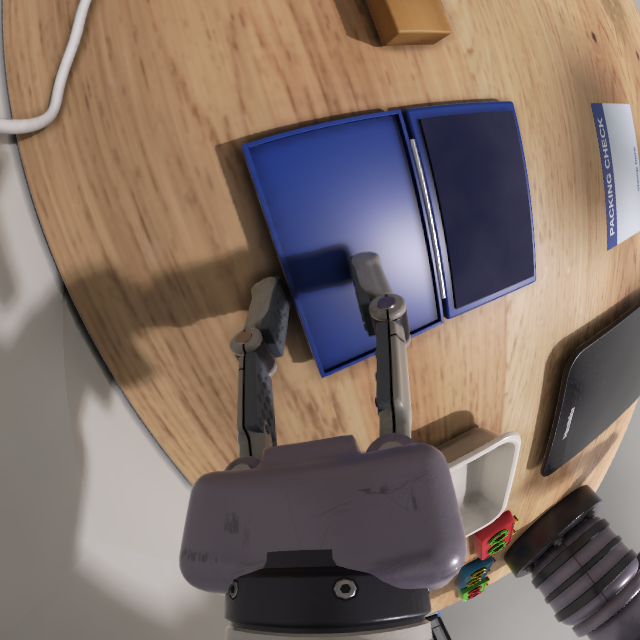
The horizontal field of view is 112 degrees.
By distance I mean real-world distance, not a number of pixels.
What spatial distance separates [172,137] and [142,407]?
138 mm

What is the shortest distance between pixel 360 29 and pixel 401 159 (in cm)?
7.0

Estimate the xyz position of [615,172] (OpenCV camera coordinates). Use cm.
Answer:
(23.8, -11.9, 16.8)

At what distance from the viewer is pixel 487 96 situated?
5.23 inches

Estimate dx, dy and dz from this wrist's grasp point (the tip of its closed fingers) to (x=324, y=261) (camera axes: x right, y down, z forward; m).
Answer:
(0.002, -0.018, 0.011)

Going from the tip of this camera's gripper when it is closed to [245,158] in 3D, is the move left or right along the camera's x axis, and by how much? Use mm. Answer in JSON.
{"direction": "left", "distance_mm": 28}

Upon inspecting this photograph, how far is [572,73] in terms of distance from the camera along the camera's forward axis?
0.132 m

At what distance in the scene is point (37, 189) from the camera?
10.5 centimetres

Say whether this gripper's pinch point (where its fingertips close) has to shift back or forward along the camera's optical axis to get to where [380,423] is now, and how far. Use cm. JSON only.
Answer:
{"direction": "back", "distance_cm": 5.4}

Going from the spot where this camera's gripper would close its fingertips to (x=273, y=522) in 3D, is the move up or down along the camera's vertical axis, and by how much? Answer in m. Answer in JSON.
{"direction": "down", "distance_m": 0.043}

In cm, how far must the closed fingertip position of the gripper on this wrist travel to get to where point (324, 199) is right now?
4.3

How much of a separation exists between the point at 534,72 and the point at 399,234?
149mm

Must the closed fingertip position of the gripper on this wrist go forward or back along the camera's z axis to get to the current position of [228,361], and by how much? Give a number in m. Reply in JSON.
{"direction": "forward", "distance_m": 0.029}

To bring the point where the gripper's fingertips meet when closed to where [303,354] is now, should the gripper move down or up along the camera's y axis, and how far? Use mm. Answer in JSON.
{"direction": "down", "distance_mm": 25}

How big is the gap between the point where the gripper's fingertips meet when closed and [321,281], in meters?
0.016

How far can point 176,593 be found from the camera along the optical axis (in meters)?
0.114

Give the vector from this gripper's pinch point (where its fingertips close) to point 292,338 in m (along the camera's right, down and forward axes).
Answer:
(-0.013, 0.017, 0.032)

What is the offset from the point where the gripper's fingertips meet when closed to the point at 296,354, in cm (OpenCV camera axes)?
(-1.1, 2.5, 3.6)

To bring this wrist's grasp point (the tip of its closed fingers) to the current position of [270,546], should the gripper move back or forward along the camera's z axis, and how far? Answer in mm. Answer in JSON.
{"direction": "back", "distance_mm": 83}

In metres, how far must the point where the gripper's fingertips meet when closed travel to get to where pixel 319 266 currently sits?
0.019
